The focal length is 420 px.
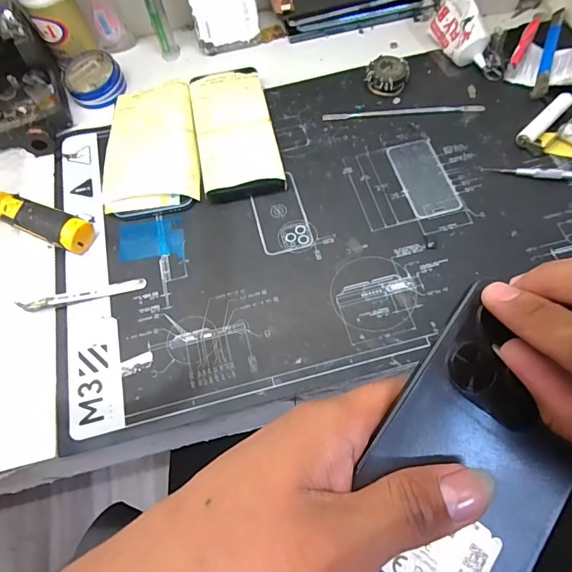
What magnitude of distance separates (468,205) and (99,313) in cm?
35.0

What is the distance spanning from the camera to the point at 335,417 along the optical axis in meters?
0.154

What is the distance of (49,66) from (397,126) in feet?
1.278

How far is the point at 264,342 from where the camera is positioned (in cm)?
34.6

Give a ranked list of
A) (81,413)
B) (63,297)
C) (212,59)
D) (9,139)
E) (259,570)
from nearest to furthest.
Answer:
(259,570) → (81,413) → (63,297) → (9,139) → (212,59)

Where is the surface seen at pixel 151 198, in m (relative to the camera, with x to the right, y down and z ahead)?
(-0.130, -0.085, 0.400)

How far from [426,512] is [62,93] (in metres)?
0.533

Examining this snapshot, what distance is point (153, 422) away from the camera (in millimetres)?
323

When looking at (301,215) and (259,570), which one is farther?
(301,215)

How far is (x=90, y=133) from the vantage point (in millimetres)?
455

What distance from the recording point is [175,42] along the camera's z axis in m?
0.504

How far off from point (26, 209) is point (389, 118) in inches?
14.38

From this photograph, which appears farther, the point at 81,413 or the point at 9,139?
the point at 9,139

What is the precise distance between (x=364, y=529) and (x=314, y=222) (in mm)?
298

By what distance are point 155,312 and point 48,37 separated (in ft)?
1.103

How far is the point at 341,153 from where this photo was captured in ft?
1.393

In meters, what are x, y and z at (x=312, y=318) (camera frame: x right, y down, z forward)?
(0.023, 0.028, 0.353)

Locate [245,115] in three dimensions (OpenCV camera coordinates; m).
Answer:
(-0.042, -0.176, 0.428)

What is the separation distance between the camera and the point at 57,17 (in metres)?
0.436

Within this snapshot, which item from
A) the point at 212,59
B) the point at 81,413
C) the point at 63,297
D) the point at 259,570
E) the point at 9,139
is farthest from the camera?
the point at 212,59

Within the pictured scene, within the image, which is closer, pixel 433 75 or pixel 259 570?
pixel 259 570

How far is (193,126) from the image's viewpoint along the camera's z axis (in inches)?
16.84

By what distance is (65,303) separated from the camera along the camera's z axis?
0.368 m
